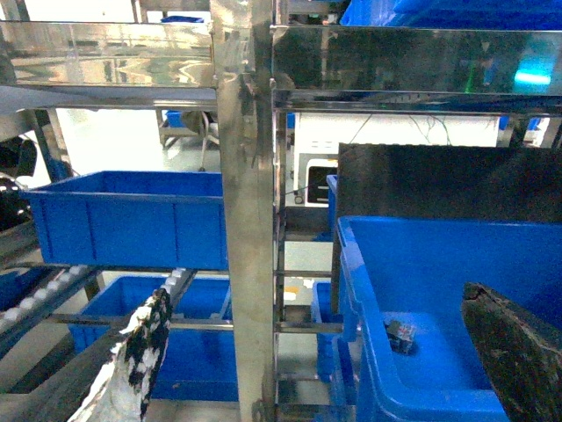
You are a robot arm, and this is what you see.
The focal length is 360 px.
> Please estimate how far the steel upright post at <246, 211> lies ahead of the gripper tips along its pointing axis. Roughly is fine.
0.15 m more.
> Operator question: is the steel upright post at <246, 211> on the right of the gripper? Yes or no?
No
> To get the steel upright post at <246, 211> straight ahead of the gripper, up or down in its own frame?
Move the gripper down.
